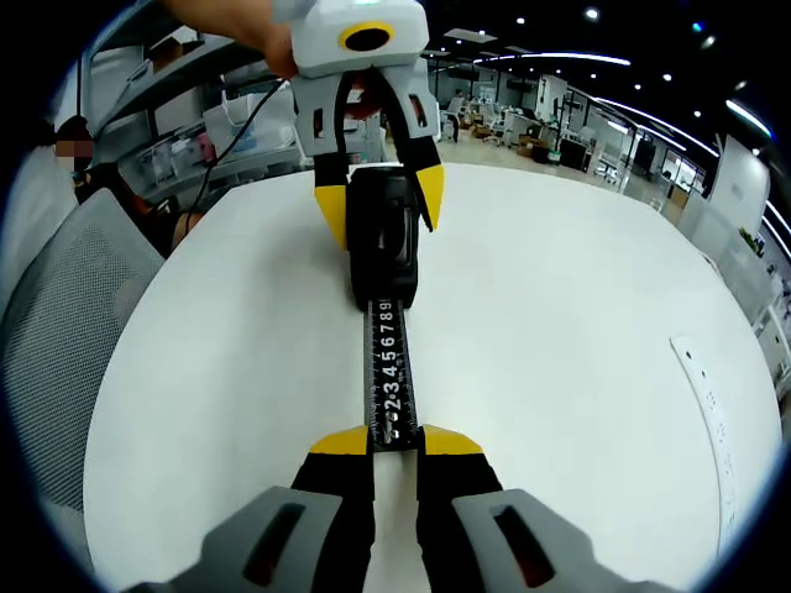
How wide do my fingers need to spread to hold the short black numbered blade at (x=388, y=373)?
Roughly 2.3 centimeters.
